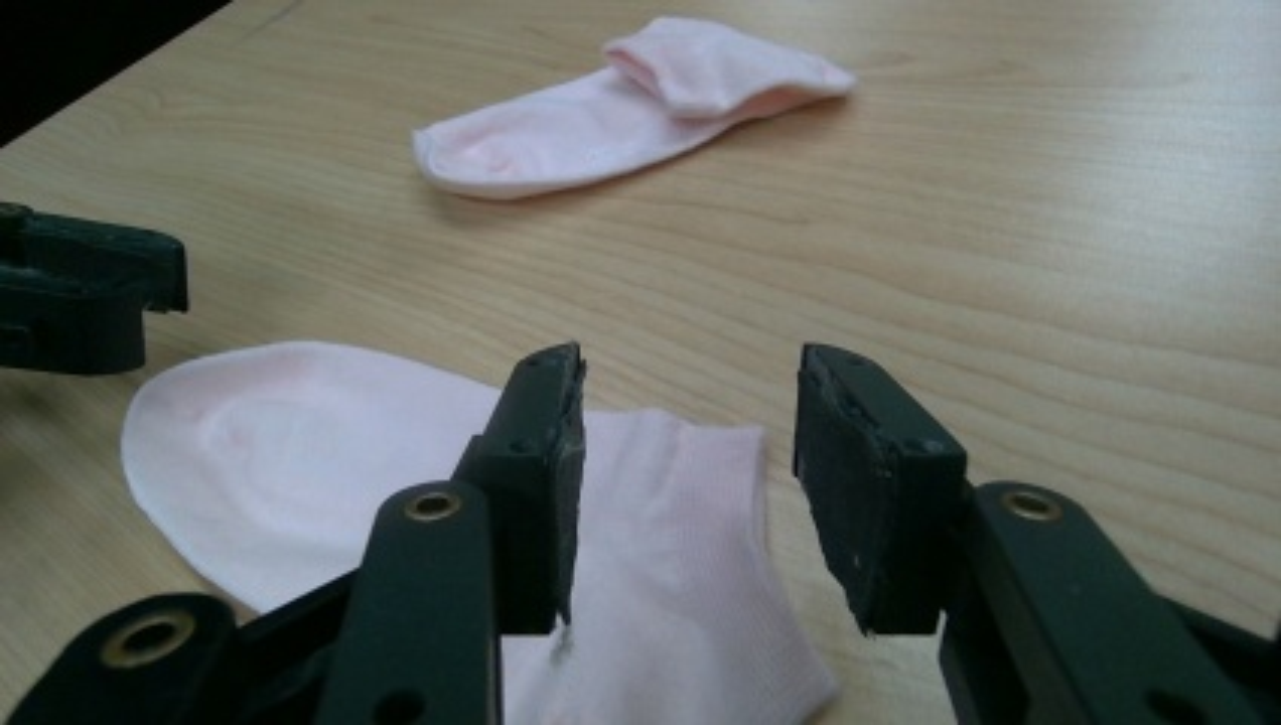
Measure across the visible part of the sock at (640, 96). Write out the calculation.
Actual span ≈ 13.2 cm
Opposite edges: (426, 175), (781, 45)
Apparent span = √((781 - 426)² + (175 - 45)²) = 378 px
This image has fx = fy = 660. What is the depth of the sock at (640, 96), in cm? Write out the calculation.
Depth = focal length · actual span / apparent span = 660 · 13.2 / 378 = 23.0 cm
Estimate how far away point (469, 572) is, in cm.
6.0
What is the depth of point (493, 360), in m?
0.194
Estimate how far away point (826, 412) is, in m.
0.086
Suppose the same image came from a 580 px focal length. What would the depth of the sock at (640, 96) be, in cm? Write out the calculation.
Depth = focal length · actual span / apparent span = 580 · 13.2 / 378 = 20.3 cm
